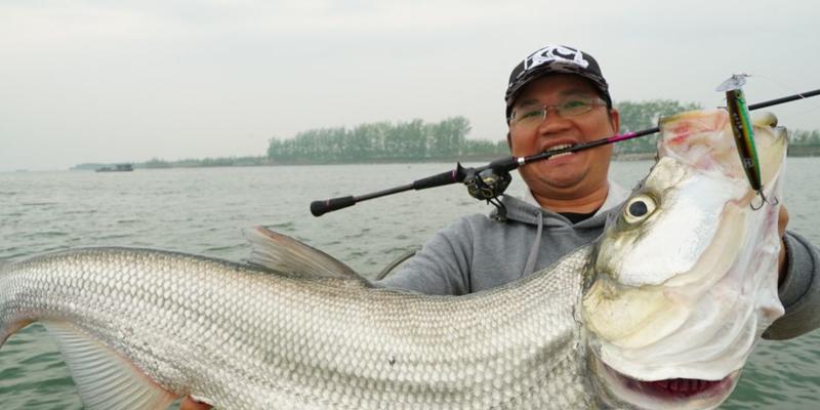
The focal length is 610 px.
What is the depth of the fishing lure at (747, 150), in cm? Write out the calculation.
Opposite edges: (731, 75), (754, 209)
Actual span ≈ 9.8 cm
Span in pixels = sqrt((754 - 731)^2 + (209 - 75)^2) = 136 px
Depth = focal length * actual span / span in pixels = 610 * 9.8 / 136 = 44.0 cm
